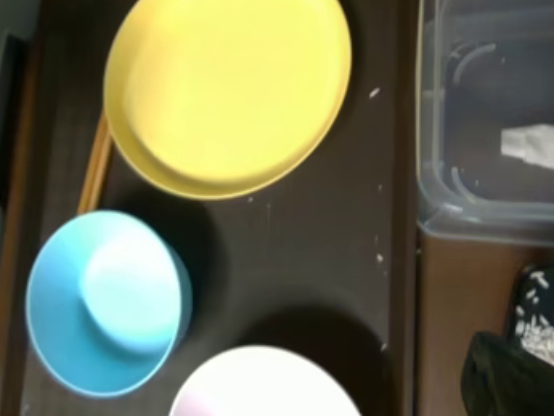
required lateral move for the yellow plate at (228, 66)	Right
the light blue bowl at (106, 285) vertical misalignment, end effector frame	6 inches down
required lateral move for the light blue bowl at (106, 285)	Left
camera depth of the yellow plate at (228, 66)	15 inches
